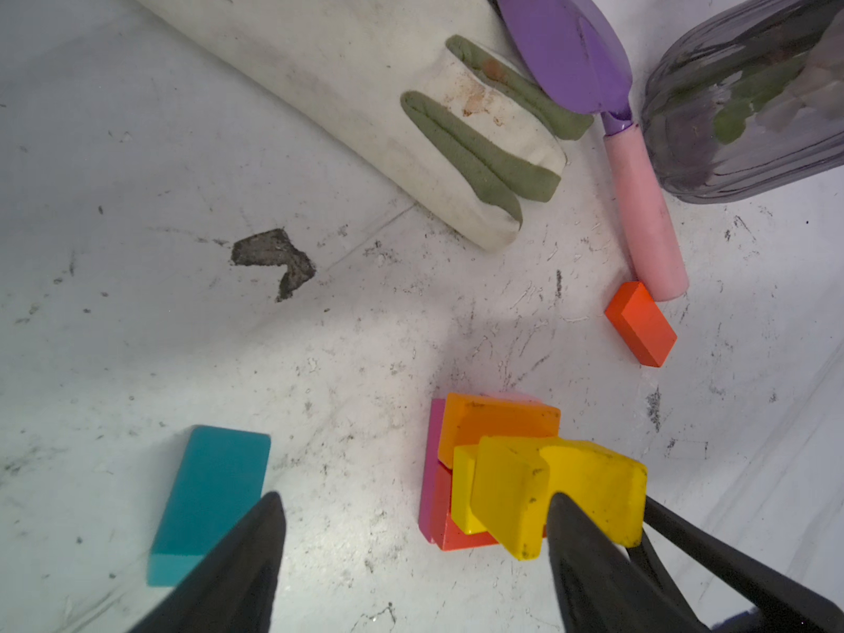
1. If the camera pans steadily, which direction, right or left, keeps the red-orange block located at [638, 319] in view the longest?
Right.
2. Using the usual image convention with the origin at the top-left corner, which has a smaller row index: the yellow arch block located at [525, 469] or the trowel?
The trowel.
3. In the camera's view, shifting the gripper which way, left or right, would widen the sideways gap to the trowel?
Left.
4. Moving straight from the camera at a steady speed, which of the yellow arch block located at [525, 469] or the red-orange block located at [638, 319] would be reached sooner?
The yellow arch block.
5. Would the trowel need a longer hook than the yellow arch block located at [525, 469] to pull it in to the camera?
Yes.
